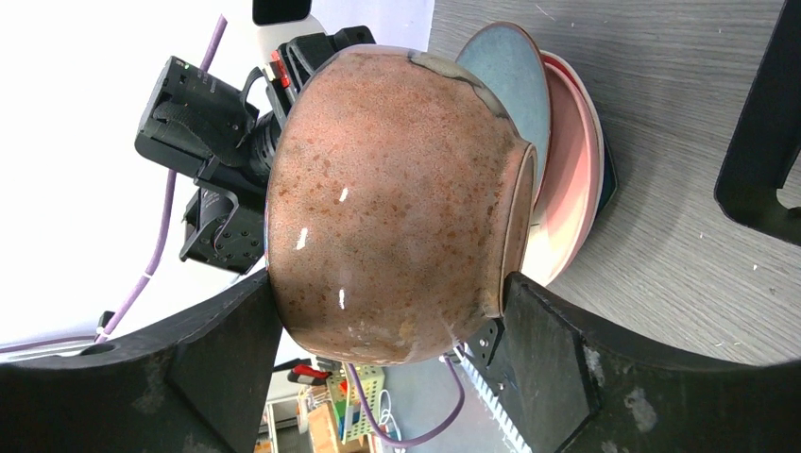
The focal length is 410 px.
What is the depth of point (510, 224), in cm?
11.9
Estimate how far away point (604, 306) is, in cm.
34.4
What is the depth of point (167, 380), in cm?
6.8
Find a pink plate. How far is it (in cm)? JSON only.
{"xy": [566, 207], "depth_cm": 31.0}
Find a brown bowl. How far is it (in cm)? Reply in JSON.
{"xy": [404, 176], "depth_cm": 11.1}
